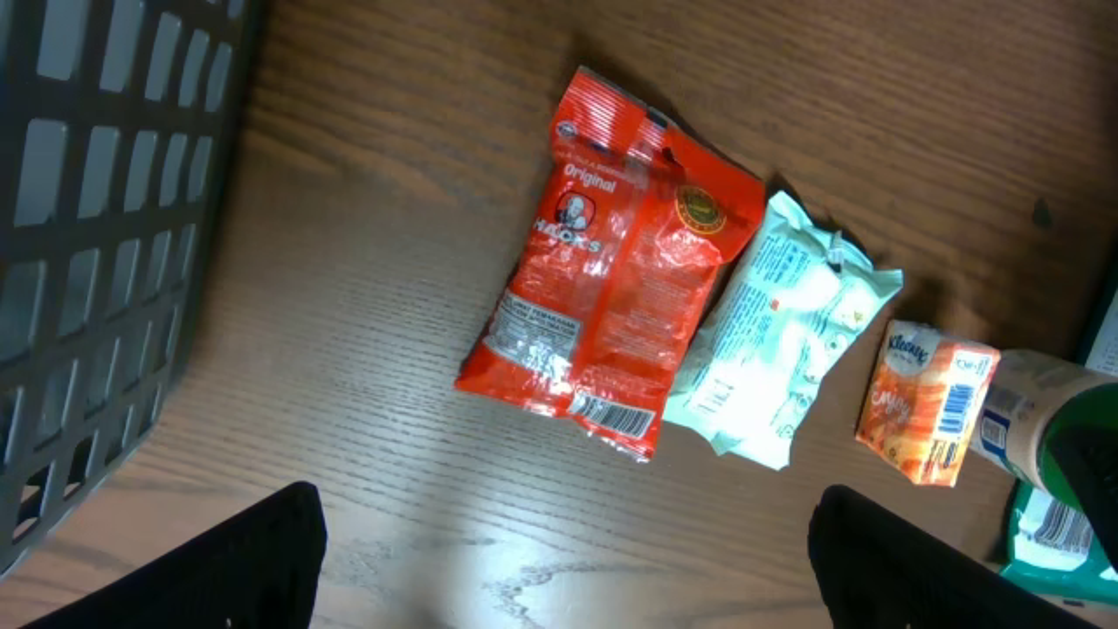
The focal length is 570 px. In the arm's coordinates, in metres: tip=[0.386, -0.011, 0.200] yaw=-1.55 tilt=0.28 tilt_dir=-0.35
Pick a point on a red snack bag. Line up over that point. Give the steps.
Red snack bag: pixel (650, 212)
Where the gripper would land: (521, 313)
Gap right in the image ~ 0.059 m
Gap up in the image ~ 0.048 m
Image right, in the arm's axes = (cos(yaw), sin(yaw)) = (cos(-1.55), sin(-1.55)) = (0.021, -1.000)
Image up, in the arm's axes = (-sin(yaw), cos(yaw)) = (1.000, 0.021)
Move = gap right * image right + gap up * image up = 0.059 * (0.021, -1.000) + 0.048 * (1.000, 0.021) = (0.049, -0.058) m
Target = tip + move = (0.386, -0.011) + (0.049, -0.058) = (0.435, -0.069) m
Distance to move = sqrt(0.049**2 + (-0.058)**2) = 0.076 m
Lined up before moving (within 0.02 m)? 0.076 >= 0.02, so no
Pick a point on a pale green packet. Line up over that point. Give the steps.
Pale green packet: pixel (797, 308)
Where the gripper would land: (521, 313)
Gap right in the image ~ 0.138 m
Gap up in the image ~ 0.000 m
Image right, in the arm's axes = (cos(yaw), sin(yaw)) = (cos(-1.55), sin(-1.55)) = (0.021, -1.000)
Image up, in the arm's axes = (-sin(yaw), cos(yaw)) = (1.000, 0.021)
Move = gap right * image right + gap up * image up = 0.138 * (0.021, -1.000) + 0.000 * (1.000, 0.021) = (0.003, -0.138) m
Target = tip + move = (0.386, -0.011) + (0.003, -0.138) = (0.389, -0.149) m
Distance to move = sqrt(0.003**2 + (-0.138)**2) = 0.138 m
Lined up before moving (within 0.02 m)? 0.138 >= 0.02, so no
